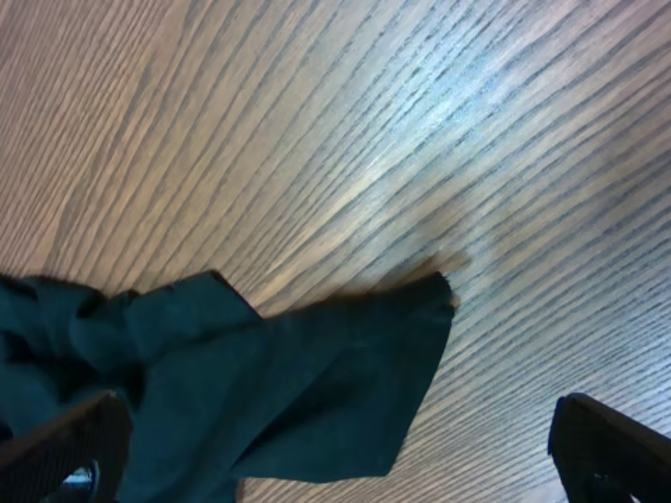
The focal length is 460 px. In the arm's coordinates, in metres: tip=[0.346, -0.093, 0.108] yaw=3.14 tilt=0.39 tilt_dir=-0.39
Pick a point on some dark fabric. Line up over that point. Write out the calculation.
Dark fabric: at (277, 397)
Spot straight below the gripper: (434, 259)
Error right in the picture ≈ -0.071 m
Error up in the picture ≈ -0.076 m
Picture right, in the arm's axes = (cos(yaw), sin(yaw)) = (cos(3.14), sin(3.14)) = (-1.000, 0.002)
Picture up, in the arm's axes = (-sin(yaw), cos(yaw)) = (-0.002, -1.000)
Move = error right * picture right + error up * picture up = -0.071 * (-1.000, 0.002) + (-0.076) * (-0.002, -1.000) = (0.071, 0.076) m
Goal = tip + move = (0.346, -0.093) + (0.071, 0.076) = (0.417, -0.017) m
Distance to move = sqrt(0.071^2 + 0.076^2) = 0.104 m
Lined up to begin with (within 0.02 m)? 0.104 >= 0.02, so no
